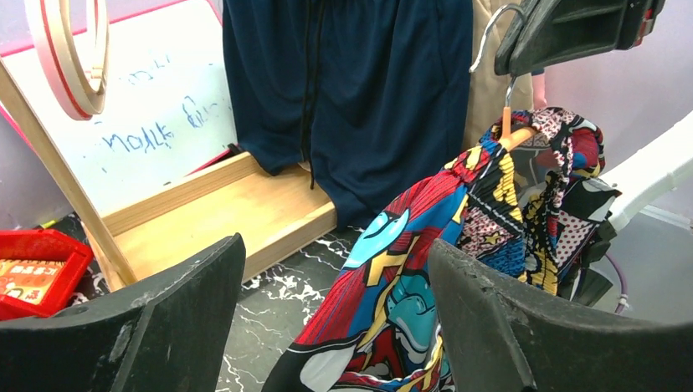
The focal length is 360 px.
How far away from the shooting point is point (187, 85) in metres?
0.71

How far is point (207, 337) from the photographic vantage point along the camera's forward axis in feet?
0.35

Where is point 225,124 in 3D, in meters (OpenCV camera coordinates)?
(-0.255, -0.152, 0.757)

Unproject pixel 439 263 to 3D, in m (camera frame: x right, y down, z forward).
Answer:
(0.033, 0.024, 0.130)

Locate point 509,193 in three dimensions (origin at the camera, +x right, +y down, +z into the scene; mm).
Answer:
(100, -2, 223)

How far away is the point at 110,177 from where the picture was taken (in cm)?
61.7

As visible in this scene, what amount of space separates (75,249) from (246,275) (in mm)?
261

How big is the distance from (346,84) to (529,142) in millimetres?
379

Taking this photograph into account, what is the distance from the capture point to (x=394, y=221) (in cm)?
20.6

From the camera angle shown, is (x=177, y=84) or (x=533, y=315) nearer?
(x=533, y=315)

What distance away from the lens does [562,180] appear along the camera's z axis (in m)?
0.24

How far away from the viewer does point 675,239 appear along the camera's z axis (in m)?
0.66

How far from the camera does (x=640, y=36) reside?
22.2 cm

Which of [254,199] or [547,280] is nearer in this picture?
[547,280]

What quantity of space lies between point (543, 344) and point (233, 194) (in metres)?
0.68

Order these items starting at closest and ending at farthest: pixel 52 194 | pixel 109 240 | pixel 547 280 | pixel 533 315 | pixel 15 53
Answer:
pixel 533 315
pixel 547 280
pixel 109 240
pixel 15 53
pixel 52 194

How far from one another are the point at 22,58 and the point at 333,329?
2.201 ft

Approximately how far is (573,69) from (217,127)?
0.70 m

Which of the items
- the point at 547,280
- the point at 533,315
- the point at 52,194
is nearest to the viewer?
the point at 533,315

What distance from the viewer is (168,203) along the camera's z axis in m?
0.65

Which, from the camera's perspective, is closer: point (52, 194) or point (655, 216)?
point (52, 194)

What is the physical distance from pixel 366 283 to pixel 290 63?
0.49 metres

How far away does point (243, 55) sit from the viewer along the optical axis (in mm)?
620
